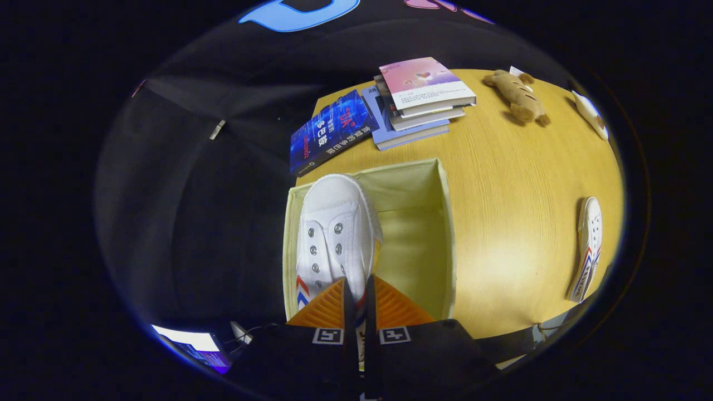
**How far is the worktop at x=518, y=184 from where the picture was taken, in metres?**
It's 0.244 metres away.

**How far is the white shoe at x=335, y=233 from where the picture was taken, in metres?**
It's 0.148 metres away.

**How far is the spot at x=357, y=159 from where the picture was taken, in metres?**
It's 0.413 metres away.

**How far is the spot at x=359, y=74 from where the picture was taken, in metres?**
It's 0.503 metres away.

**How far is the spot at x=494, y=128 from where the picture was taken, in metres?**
It's 0.280 metres away.

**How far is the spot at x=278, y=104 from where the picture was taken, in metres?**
It's 0.616 metres away.

